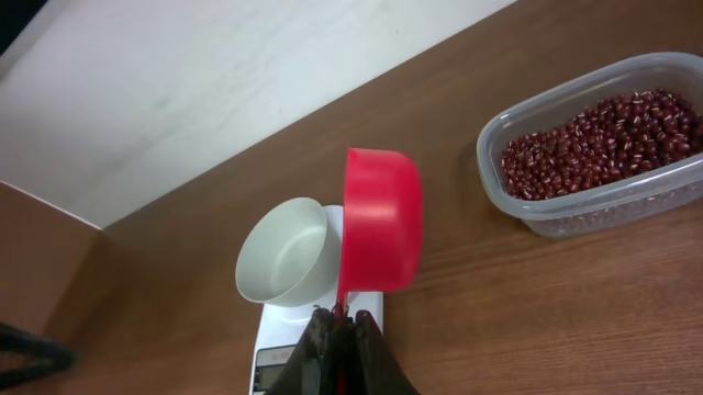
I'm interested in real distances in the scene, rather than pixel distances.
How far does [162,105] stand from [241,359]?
1.698ft

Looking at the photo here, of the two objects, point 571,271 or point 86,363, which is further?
point 86,363

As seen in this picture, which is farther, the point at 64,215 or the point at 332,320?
the point at 64,215

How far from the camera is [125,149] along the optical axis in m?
0.779

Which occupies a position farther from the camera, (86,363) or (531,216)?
(86,363)

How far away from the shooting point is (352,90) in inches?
25.95

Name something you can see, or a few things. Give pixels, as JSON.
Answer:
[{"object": "red scoop", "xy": [378, 224]}]

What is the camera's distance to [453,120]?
0.461 m

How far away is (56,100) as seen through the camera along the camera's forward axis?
0.689 meters

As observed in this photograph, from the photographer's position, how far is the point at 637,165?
0.840 feet

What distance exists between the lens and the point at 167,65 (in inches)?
24.72

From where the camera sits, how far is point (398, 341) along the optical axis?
1.074ft

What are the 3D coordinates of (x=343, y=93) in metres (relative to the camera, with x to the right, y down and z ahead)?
(-0.010, -0.192, 0.666)

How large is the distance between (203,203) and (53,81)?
34.9 centimetres

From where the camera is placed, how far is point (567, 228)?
0.281 m

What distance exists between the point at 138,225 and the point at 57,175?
0.729 feet

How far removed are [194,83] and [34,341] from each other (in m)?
0.500

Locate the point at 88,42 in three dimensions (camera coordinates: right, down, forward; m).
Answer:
(-0.443, -0.264, 0.601)
